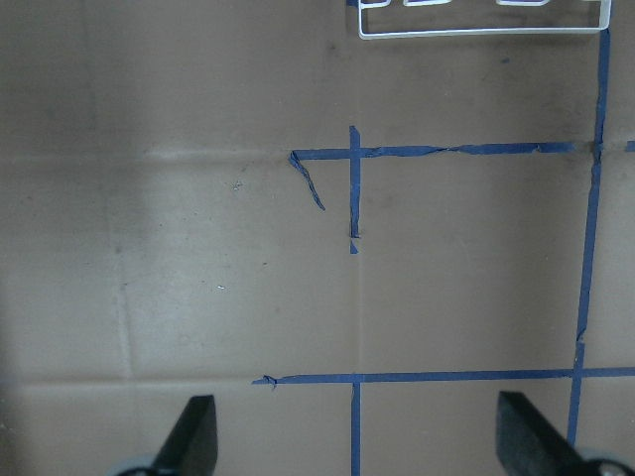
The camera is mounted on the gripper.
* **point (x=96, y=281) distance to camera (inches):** 19
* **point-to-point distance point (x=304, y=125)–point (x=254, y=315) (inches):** 8
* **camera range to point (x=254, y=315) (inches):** 19
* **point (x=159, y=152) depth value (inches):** 18
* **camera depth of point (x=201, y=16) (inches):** 17
